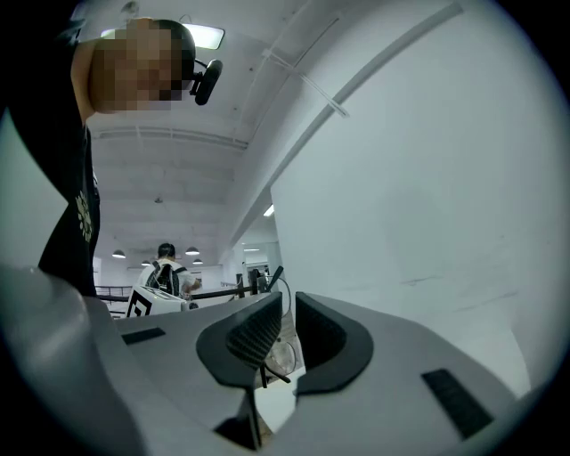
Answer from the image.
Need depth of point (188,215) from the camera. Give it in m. About 4.08 meters.
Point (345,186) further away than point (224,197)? No.
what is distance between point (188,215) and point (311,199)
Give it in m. About 4.81 meters.
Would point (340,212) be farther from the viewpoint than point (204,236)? No.
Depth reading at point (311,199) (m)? About 0.93 meters.
